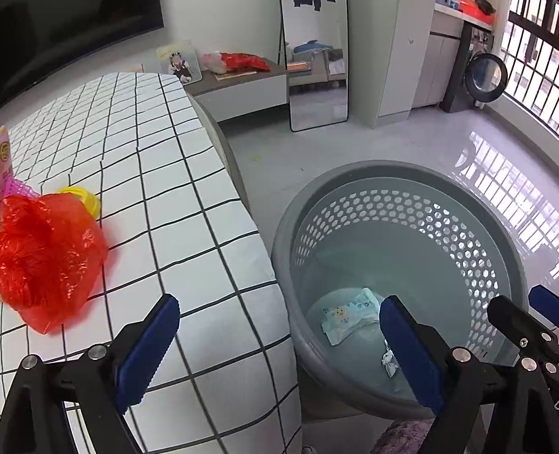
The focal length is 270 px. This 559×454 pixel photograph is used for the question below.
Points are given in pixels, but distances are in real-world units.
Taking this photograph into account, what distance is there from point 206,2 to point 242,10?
204 mm

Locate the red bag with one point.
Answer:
(42, 264)

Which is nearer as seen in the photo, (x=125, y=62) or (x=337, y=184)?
(x=337, y=184)

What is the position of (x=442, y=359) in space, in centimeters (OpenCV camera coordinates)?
(5.1, 4.2, 6.6)

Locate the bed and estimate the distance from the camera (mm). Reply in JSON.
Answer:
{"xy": [174, 176], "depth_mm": 236}

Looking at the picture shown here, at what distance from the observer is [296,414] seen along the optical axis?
156mm

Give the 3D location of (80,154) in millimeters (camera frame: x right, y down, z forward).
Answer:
(-258, -94, 272)

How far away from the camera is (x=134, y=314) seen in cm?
15.6

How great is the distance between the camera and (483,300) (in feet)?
0.794

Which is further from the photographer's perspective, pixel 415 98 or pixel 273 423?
pixel 415 98

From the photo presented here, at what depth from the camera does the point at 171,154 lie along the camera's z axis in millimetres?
257

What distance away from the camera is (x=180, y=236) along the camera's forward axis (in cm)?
19.4

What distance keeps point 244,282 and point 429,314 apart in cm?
30.6

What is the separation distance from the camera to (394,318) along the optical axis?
0.097m

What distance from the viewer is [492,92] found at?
61.96 inches

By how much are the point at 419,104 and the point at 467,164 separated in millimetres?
617

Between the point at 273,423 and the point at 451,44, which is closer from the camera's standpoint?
the point at 273,423

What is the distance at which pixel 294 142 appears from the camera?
146.8cm

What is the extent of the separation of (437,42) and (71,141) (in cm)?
202.9
